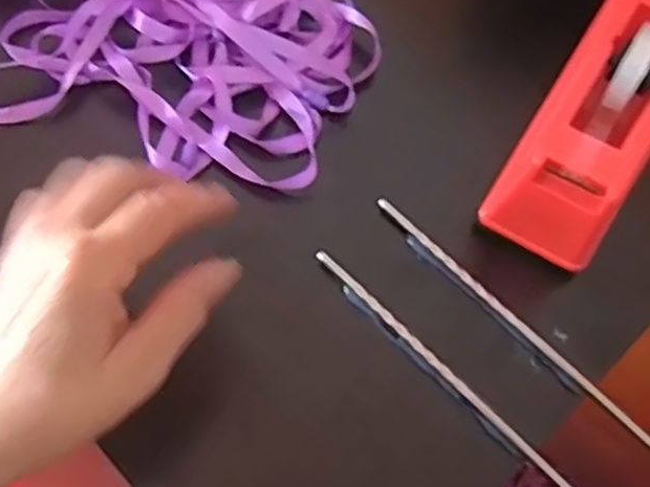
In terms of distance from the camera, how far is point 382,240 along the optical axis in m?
0.418

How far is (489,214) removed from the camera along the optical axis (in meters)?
0.417

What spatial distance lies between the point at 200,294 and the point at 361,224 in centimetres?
14.3

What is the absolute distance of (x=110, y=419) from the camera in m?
0.276

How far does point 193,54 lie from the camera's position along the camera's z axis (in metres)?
0.460

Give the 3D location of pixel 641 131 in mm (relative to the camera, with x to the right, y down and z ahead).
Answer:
(160, -57, 404)

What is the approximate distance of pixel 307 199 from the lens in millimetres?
425

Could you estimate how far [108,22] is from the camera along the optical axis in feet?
1.492

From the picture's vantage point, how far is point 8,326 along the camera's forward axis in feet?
0.892

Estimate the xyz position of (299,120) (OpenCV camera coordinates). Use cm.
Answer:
(-1.8, -7.3, 44.4)

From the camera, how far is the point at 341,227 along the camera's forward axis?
419 millimetres

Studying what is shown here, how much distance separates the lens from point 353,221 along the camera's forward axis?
1.381ft

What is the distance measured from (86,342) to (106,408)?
0.096 feet

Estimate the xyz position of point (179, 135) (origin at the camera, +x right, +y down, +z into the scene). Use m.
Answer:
(-0.088, -0.064, 0.435)
